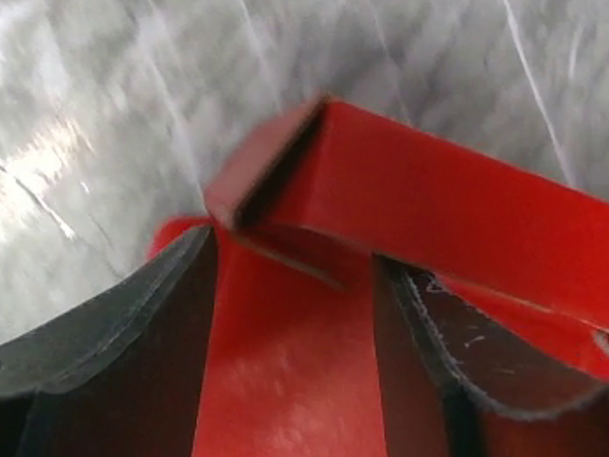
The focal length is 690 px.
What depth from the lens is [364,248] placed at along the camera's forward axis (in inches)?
4.51

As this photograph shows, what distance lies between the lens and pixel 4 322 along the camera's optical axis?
18.9 cm

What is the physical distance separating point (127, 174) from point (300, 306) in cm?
6.2

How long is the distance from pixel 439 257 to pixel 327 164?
0.082ft

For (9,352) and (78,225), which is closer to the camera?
(9,352)

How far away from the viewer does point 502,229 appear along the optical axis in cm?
11.9

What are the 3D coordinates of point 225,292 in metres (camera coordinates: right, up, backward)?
(-0.022, -0.018, -0.197)

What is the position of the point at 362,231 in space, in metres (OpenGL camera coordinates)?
(0.010, 0.000, -0.114)

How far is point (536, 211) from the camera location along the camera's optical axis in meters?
0.12

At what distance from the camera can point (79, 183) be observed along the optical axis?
0.19 m

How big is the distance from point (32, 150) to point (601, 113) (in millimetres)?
168

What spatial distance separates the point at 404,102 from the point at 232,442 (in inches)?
4.32

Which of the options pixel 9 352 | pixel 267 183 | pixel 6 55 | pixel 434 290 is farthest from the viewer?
pixel 6 55

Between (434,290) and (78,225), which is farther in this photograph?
(78,225)

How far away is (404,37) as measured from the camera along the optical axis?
0.643 feet

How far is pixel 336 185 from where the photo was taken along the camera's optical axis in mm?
113

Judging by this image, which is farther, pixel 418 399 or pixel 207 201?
pixel 207 201

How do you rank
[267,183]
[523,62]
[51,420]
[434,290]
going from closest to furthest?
[51,420], [434,290], [267,183], [523,62]

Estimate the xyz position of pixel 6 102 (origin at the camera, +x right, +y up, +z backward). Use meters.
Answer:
(-0.079, 0.033, -0.180)

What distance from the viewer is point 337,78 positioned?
0.19 meters

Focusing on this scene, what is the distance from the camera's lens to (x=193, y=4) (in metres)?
0.18

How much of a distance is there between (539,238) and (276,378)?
0.10 m

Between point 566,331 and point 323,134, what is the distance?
5.37 inches
